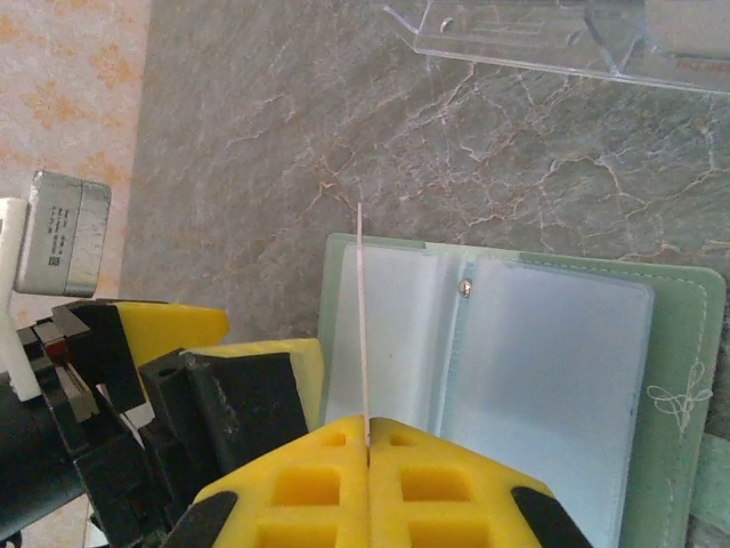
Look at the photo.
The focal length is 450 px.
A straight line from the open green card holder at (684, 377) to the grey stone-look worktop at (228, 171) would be 32.3 centimeters long.
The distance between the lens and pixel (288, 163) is 28.3 centimeters.
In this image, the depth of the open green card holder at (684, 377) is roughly 11.8 centimeters.
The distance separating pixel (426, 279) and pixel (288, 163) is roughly 14.6 centimeters.
